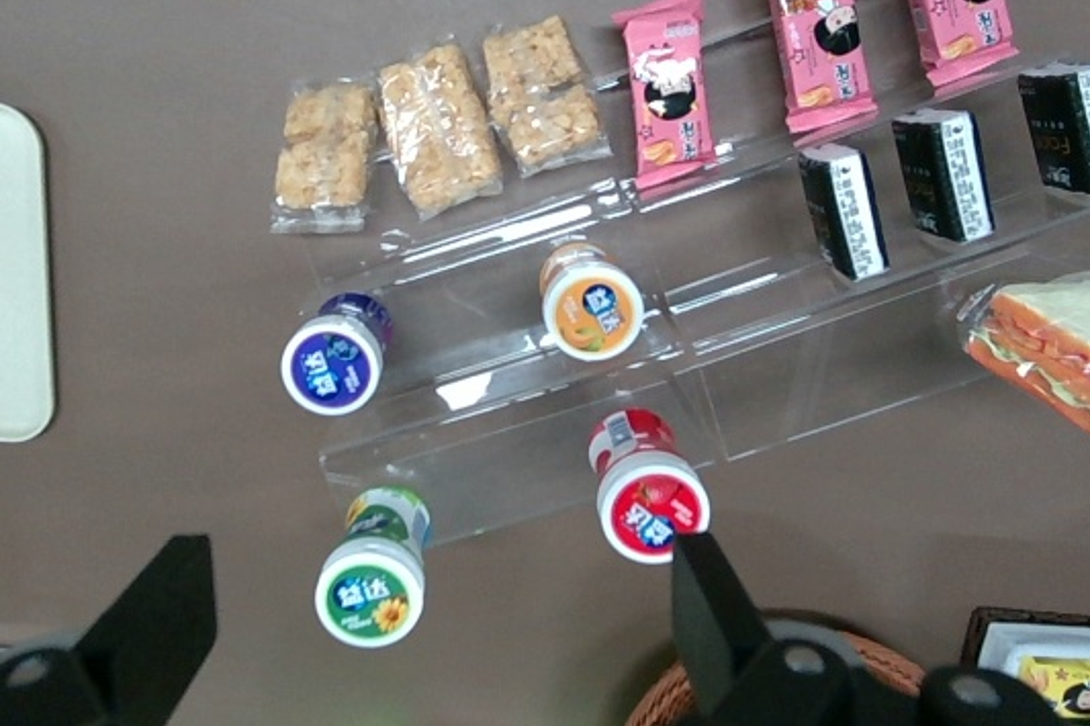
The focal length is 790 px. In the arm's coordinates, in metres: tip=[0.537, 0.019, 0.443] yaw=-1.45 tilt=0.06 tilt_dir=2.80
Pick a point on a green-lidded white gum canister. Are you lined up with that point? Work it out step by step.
Green-lidded white gum canister: at (371, 581)
Going straight down, the gripper lands at: (505, 235)
Offset right in the image ≈ -0.066 m
Offset up in the image ≈ -0.146 m
Image right, in the arm's axes = (cos(yaw), sin(yaw)) = (cos(-1.45), sin(-1.45)) = (0.121, -0.993)
Image up, in the arm's axes = (-sin(yaw), cos(yaw)) = (0.993, 0.121)
Move = offset right × image right + offset up × image up = -0.066 × (0.121, -0.993) + (-0.146) × (0.993, 0.121) = (-0.153, 0.048) m
Goal = tip + move = (0.537, 0.019) + (-0.153, 0.048) = (0.384, 0.067) m
Length of the move = √((-0.153)² + 0.048²) = 0.160 m
Lined up (within 0.02 m)? 0.160 ≥ 0.02, so no
